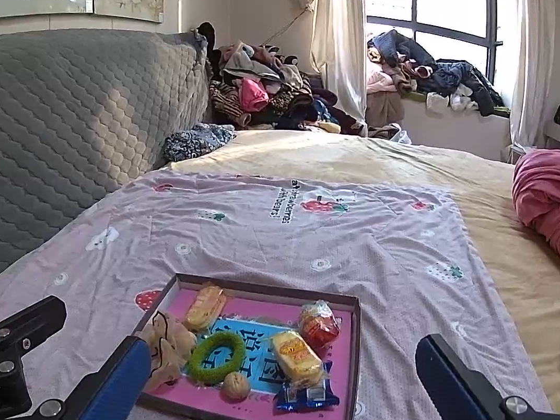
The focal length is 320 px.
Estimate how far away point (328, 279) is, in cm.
54.6
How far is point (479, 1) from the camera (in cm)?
216.4
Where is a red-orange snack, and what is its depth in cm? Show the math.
Pixel: (318, 326)
Edge pixels: (301, 331), (334, 317)
Size in the image = √((334 − 301)² + (331 − 317)²) = 36 px
True size ≈ 4.7 cm
Depth = focal length × true size ÷ size in the image = 320 × 4.7 ÷ 36 = 41.8 cm
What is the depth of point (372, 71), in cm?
230.5
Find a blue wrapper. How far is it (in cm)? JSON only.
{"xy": [315, 397], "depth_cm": 33.9}
